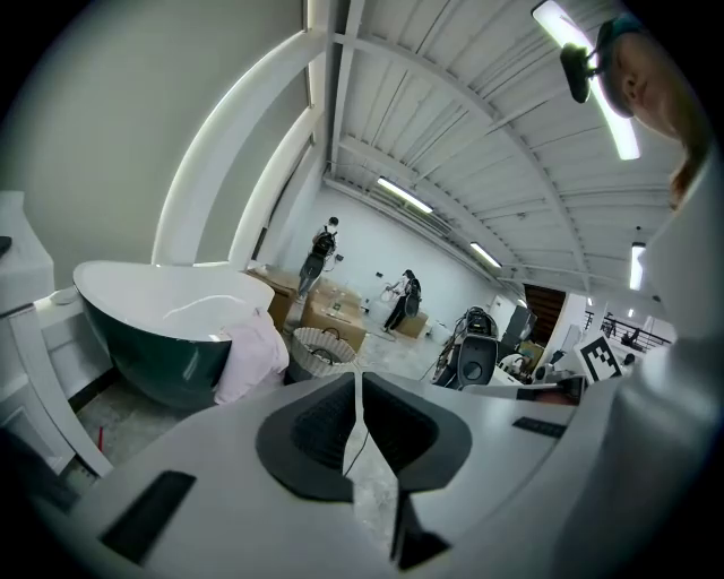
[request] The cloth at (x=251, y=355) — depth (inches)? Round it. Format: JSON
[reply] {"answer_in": 16}
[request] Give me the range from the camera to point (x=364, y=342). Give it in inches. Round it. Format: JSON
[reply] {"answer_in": 95}
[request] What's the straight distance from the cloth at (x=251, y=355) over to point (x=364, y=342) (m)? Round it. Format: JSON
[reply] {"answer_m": 2.12}
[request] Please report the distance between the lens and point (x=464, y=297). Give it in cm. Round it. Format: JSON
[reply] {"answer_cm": 472}
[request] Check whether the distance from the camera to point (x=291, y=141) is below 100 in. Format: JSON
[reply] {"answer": true}
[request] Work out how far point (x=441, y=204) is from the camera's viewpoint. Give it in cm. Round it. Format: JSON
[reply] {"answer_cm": 264}
